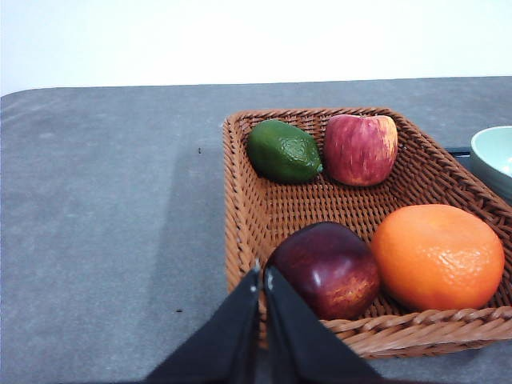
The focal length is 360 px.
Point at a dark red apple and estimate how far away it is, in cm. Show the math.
Location: (328, 267)
Endpoints: (295, 232), (368, 307)
Span in the image = √((368 − 295)² + (307 − 232)²) = 105 px
Actual span ≈ 5.9 cm
Depth = focal length × actual span / span in the image = 360 × 5.9 / 105 = 20.2 cm
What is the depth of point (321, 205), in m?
0.345
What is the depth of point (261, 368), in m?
0.219
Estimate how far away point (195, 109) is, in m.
0.586
